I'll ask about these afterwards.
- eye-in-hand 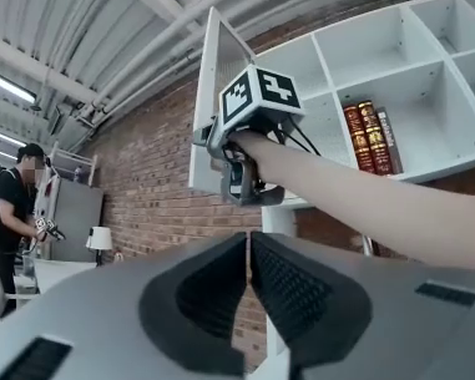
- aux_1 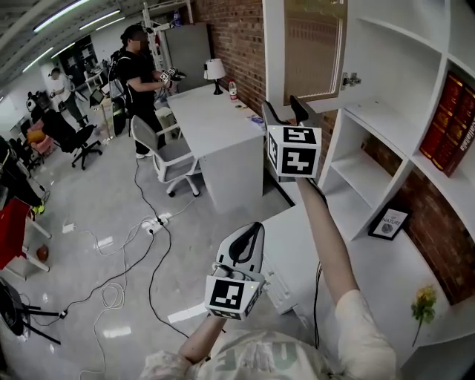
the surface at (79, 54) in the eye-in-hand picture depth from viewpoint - 1.53 metres
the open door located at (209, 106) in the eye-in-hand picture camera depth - 0.41 metres
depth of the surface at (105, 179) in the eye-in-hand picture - 2.19 metres
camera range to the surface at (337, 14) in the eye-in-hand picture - 0.77 metres
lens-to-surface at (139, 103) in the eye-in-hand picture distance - 2.07 metres
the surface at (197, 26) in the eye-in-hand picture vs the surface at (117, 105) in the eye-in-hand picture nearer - the surface at (197, 26) in the eye-in-hand picture
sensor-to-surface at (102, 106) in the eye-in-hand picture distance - 2.08 metres
